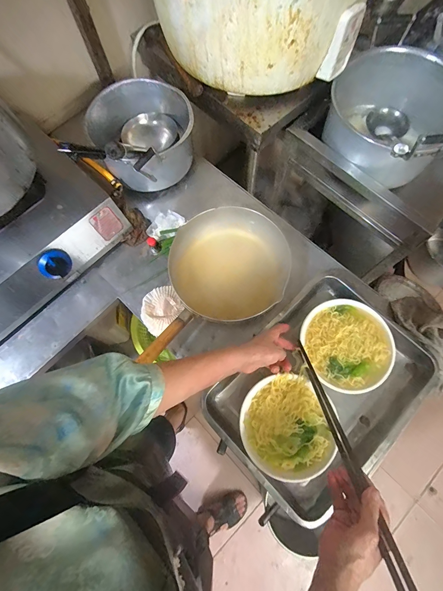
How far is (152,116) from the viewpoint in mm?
710

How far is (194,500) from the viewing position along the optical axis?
1.101m

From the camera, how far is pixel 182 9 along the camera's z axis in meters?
0.531

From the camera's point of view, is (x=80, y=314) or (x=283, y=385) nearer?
(x=283, y=385)

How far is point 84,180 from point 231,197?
0.325 m

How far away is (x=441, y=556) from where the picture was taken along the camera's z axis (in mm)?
1087

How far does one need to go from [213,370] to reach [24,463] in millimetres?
260

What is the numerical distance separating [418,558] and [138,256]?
4.825 ft

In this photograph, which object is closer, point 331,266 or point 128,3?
point 331,266

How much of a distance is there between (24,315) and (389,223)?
901mm

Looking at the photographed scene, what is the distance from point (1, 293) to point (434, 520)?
1.613 m

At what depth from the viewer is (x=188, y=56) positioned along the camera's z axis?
0.619 m

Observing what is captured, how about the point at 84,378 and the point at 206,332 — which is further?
the point at 206,332

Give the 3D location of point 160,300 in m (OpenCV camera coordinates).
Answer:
(-0.132, 0.011, 0.621)

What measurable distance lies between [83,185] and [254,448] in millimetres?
596

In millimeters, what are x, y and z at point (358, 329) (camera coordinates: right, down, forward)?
(260, 64, 546)

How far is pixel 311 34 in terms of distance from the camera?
535 millimetres

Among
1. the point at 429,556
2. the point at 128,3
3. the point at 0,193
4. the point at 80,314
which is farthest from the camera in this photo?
the point at 429,556

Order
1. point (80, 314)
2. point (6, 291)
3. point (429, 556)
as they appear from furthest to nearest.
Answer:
point (429, 556)
point (80, 314)
point (6, 291)

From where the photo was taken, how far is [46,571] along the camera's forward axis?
19.1 centimetres

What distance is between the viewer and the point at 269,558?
1.046 m

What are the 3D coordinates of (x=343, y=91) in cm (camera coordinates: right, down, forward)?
(30.7, -51.3, 72.5)

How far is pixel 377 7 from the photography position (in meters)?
0.756
